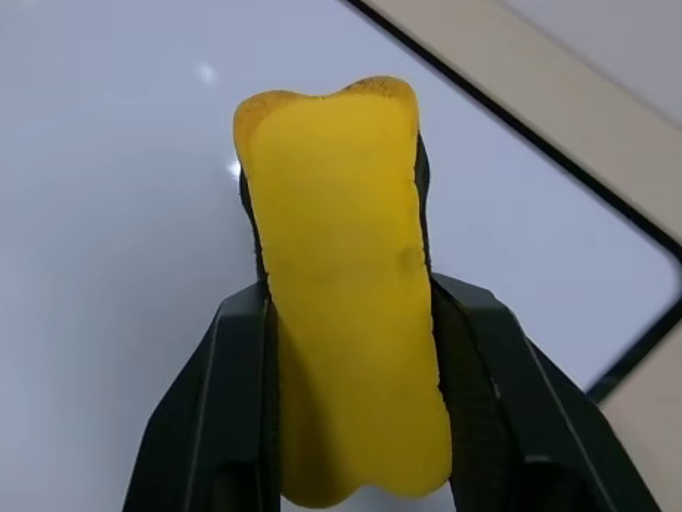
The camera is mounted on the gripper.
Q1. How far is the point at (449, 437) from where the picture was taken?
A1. about 8.4 centimeters

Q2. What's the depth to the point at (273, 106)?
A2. about 9.2 centimeters

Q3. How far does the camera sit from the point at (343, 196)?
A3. about 8.6 centimeters

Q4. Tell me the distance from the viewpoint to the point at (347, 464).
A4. about 8.4 centimeters

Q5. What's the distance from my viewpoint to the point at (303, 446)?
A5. about 8.5 centimeters

